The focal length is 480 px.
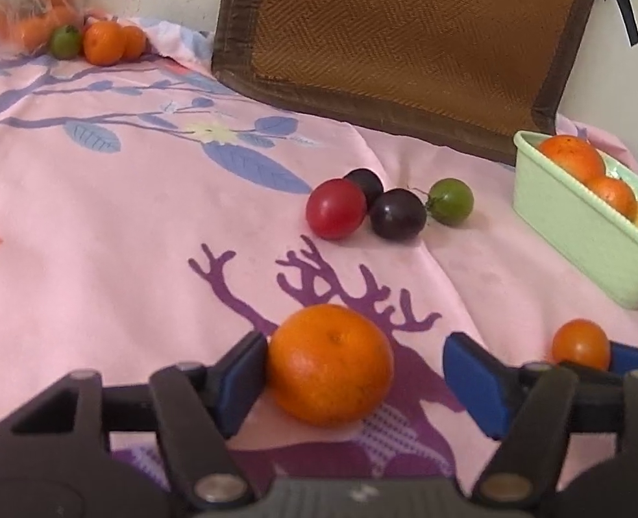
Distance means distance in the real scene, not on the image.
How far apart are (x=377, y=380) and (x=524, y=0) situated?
18.00 inches

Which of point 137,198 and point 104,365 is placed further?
point 137,198

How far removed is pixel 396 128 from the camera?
41.6 centimetres

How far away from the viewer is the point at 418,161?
1.190 ft

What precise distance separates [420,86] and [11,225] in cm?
41.4

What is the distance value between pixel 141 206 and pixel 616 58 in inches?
23.33

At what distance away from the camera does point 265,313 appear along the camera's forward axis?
189mm

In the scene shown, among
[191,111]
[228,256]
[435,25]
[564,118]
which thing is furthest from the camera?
[564,118]

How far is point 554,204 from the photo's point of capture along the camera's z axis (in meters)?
0.307

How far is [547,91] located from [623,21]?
0.157 m

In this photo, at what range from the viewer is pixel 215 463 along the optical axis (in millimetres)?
69

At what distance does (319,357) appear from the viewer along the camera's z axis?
0.138 m

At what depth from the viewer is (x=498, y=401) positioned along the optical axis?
10.4cm

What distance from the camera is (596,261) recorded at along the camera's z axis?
0.938 ft

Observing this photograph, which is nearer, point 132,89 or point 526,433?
point 526,433

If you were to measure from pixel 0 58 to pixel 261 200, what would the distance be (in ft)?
0.844

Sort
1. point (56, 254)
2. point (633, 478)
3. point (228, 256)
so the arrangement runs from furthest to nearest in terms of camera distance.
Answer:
point (228, 256) > point (56, 254) > point (633, 478)

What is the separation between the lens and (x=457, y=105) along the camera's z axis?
0.479 metres

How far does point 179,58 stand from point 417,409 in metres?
0.354

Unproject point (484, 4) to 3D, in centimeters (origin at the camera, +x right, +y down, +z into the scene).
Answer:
(16.4, -25.7, 41.9)

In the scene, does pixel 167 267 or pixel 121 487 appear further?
pixel 167 267

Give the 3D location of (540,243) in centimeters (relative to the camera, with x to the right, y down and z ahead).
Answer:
(15.4, -0.9, 31.4)

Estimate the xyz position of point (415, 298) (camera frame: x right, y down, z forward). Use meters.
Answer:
(0.045, 0.019, 0.223)
